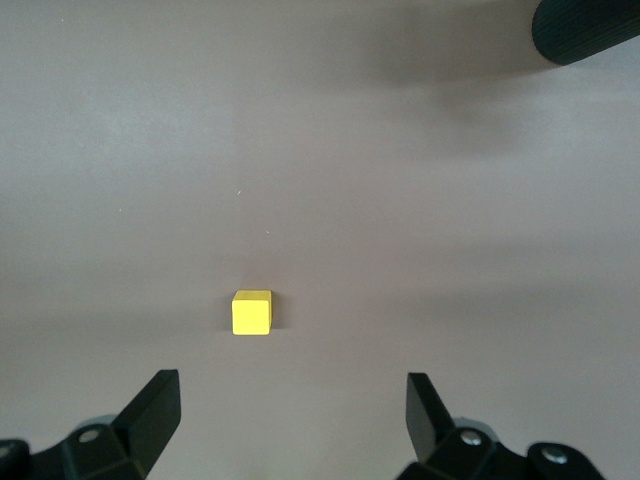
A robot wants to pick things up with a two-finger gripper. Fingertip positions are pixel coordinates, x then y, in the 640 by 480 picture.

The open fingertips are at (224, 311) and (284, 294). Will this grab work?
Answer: Yes

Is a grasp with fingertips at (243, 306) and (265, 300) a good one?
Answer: No

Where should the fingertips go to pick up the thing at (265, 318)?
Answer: [[230, 309], [279, 309]]

